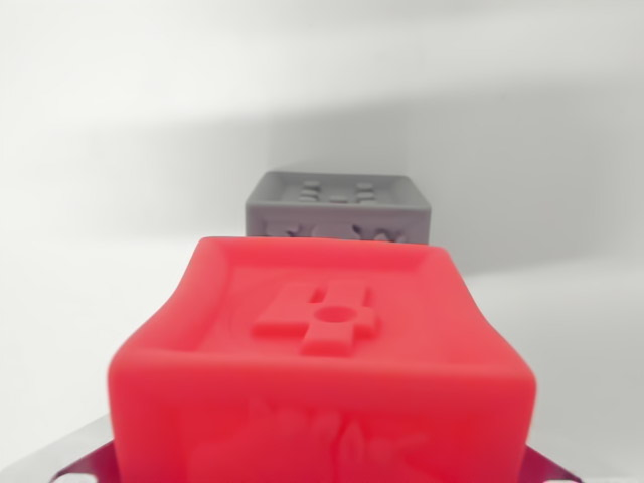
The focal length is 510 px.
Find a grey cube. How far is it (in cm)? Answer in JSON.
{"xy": [347, 206], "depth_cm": 15.0}
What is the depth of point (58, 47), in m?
0.18
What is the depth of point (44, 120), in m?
0.19
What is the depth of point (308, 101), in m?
0.19
